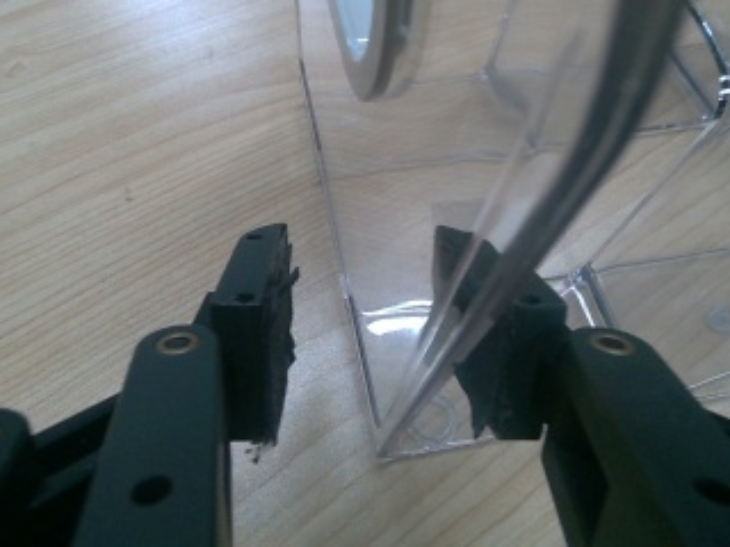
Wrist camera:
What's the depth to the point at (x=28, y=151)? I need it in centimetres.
18.2 centimetres
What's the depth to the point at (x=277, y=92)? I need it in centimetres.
20.2 centimetres
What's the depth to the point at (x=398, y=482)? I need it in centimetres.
13.8 centimetres
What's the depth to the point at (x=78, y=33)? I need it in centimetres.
21.3 centimetres
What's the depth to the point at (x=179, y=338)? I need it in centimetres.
7.8 centimetres
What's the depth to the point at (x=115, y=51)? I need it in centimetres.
20.9 centimetres
